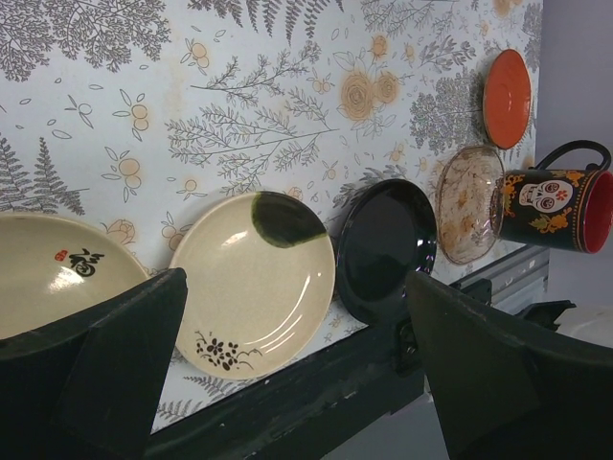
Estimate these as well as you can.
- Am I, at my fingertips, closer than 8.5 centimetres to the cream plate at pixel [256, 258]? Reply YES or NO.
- NO
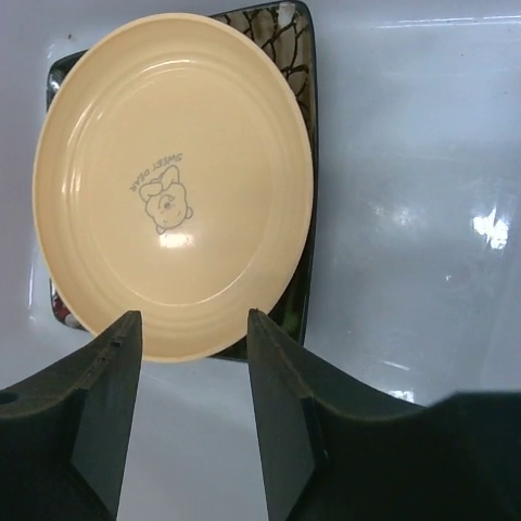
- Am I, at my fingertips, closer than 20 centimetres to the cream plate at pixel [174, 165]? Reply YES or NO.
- YES
